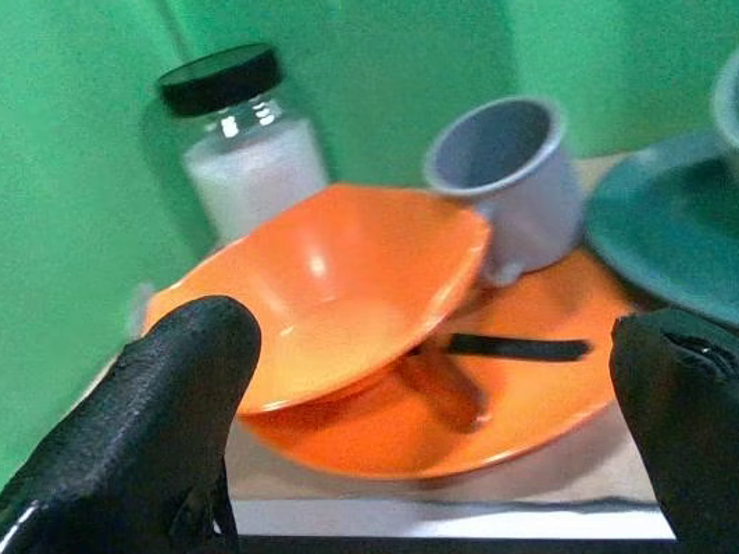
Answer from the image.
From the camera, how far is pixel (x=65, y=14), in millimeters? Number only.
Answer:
391
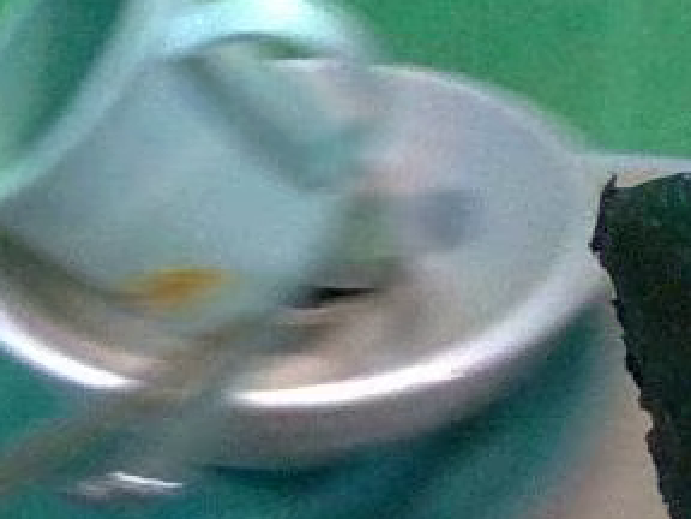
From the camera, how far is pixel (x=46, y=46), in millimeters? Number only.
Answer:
254
